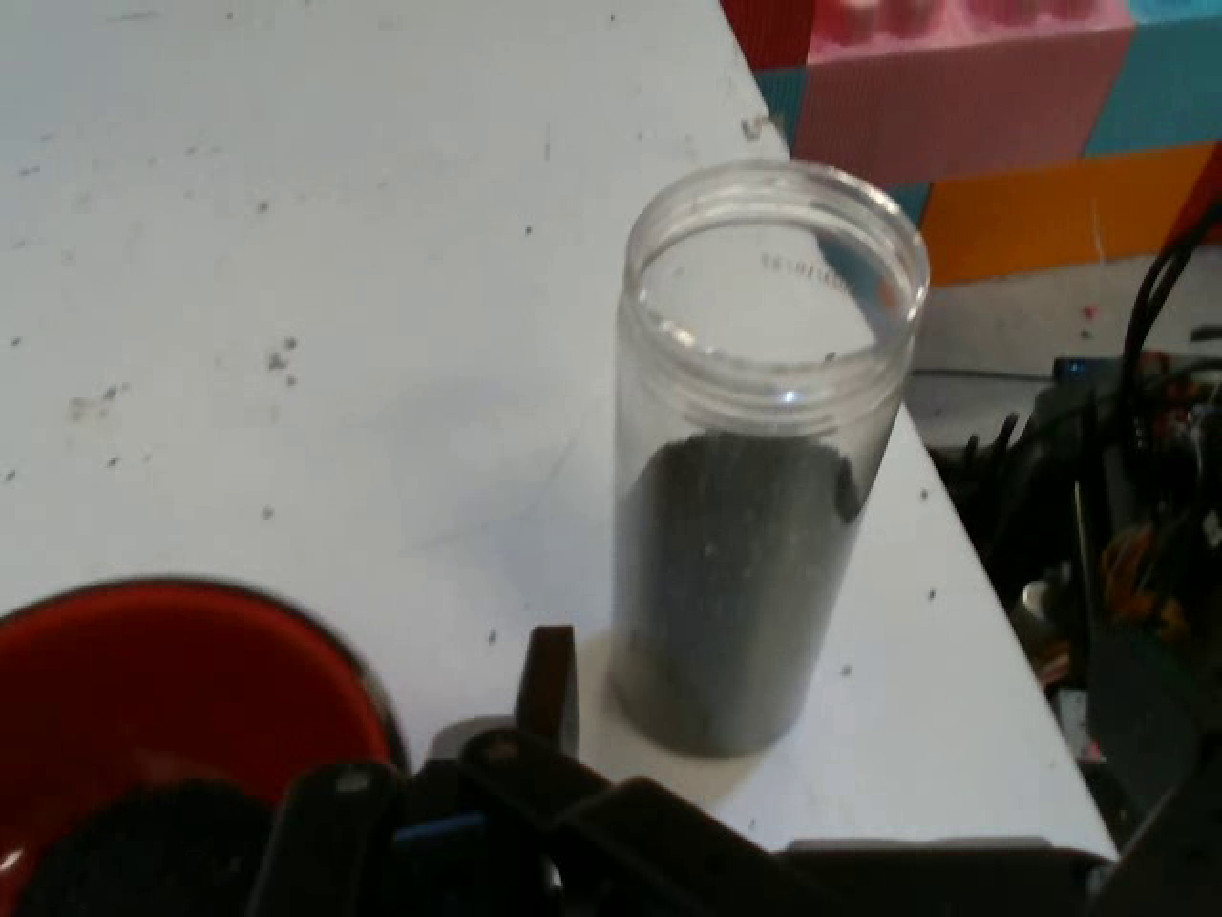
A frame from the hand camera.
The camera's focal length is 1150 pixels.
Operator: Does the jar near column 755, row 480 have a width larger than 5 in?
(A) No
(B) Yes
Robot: A
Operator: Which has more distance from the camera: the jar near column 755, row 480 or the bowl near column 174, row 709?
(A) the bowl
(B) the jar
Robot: A
